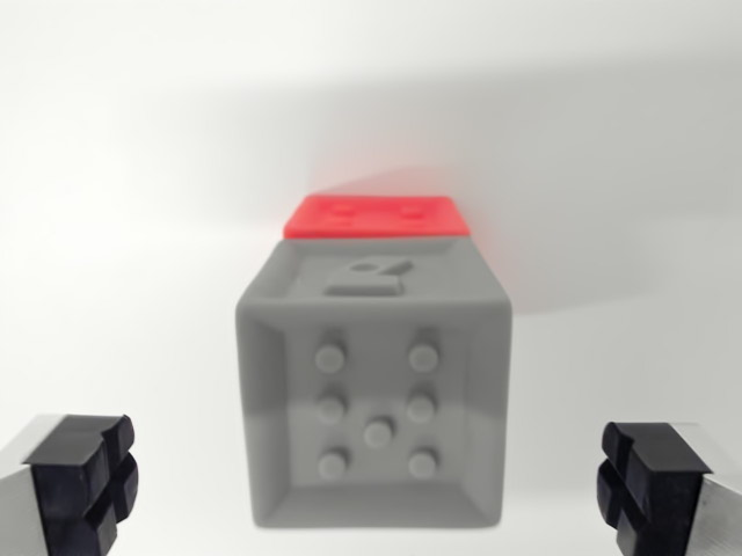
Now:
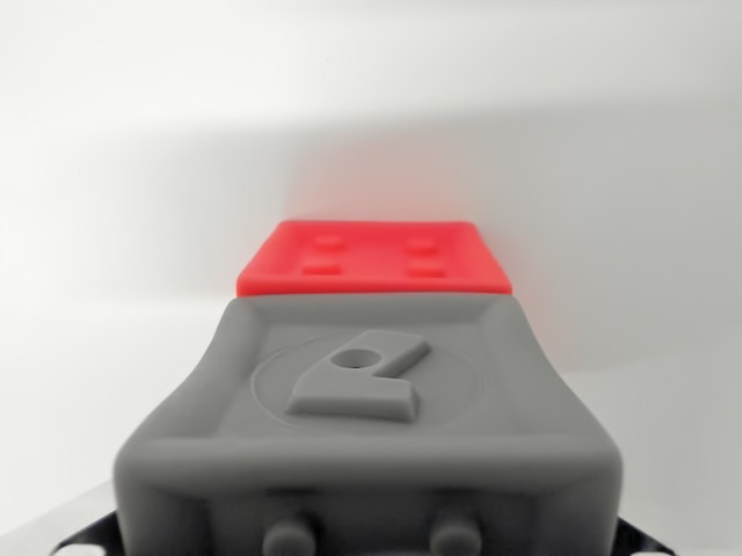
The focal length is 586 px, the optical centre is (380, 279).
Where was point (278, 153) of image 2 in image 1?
[305, 144]
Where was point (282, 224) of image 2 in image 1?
[307, 197]
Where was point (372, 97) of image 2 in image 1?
[375, 103]
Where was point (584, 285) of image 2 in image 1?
[534, 245]
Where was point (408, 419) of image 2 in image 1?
[396, 293]
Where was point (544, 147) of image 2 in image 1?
[502, 140]
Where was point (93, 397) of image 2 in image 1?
[160, 332]
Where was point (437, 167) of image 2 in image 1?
[423, 155]
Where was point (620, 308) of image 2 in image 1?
[562, 262]
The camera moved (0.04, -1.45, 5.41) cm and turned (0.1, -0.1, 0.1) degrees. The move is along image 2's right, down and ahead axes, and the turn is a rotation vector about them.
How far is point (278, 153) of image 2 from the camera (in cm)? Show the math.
Match in image 1: (305, 144)
Lens distortion: small
Without the rotation = (305, 144) rotated by (-0.1, 0.1, -0.1) degrees = (306, 145)
Shift in x = 306 - 278 = 28 px
Pixels from centre = 306 - 380 = -74 px
Depth = (focal length * move right - pixels from centre * move ahead) / shift = (586 * 0.04 - (-74) * 5.41) / 28 = (23.44 - (-400.34)) / 28 = 423.78 / 28 = 15.1 cm
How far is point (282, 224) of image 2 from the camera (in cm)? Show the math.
Match in image 1: (307, 197)
Lens distortion: small
Without the rotation = (307, 197) rotated by (-0.1, 0.1, -0.1) degrees = (308, 198)
Shift in x = 308 - 282 = 26 px
Pixels from centre = 308 - 380 = -72 px
Depth = (focal length * move right - pixels from centre * move ahead) / shift = (586 * 0.04 - (-72) * 5.41) / 26 = (23.44 - (-389.52)) / 26 = 412.96 / 26 = 15.9 cm
